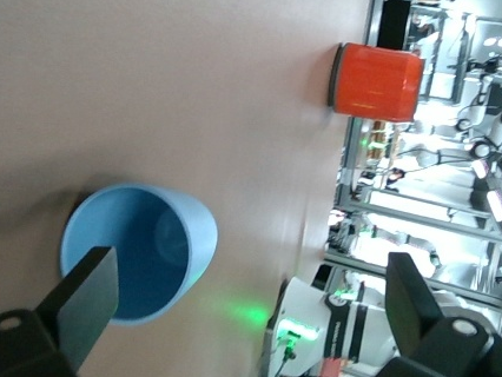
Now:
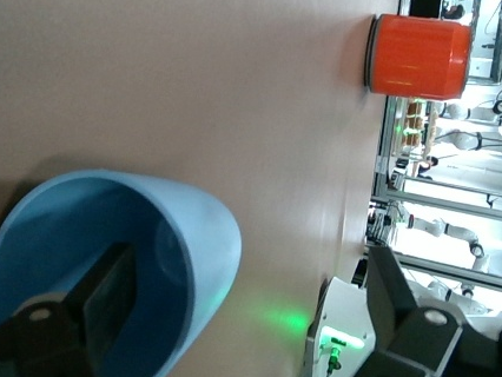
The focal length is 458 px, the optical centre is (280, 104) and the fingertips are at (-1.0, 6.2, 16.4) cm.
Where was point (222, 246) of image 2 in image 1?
[206, 237]
